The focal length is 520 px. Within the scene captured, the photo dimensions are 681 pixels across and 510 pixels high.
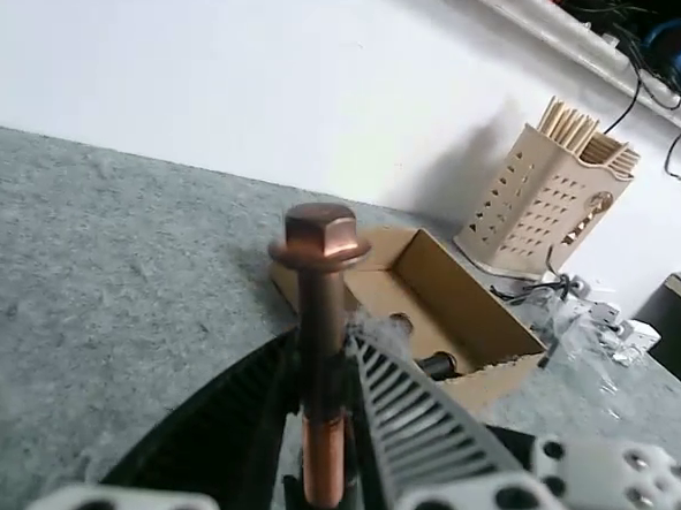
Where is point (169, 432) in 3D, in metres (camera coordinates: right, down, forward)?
(-0.030, 0.031, 0.090)

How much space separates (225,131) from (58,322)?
26.1cm

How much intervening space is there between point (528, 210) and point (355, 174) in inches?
7.85

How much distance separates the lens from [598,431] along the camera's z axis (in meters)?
0.422

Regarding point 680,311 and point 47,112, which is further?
point 680,311

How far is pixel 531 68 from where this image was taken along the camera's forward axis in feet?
1.995

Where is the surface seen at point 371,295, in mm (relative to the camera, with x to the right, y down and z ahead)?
(26, 34, 432)

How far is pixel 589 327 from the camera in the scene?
1.868 feet

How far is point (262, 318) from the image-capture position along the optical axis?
34.3 cm

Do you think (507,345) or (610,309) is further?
(610,309)

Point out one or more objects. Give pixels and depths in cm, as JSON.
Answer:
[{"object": "perforated holder", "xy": [553, 187], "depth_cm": 58.2}, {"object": "bolt", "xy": [319, 333], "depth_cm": 10.8}, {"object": "box", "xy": [493, 373], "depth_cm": 34.1}]

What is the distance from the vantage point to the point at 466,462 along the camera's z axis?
79 millimetres

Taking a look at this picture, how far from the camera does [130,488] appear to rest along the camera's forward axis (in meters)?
0.074

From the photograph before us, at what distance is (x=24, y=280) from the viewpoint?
27.9cm

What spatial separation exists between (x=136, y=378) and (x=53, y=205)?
15.3 centimetres

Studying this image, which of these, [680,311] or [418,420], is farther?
[680,311]

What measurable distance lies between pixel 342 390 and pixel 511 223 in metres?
0.529

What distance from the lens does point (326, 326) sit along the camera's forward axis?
10.8 centimetres
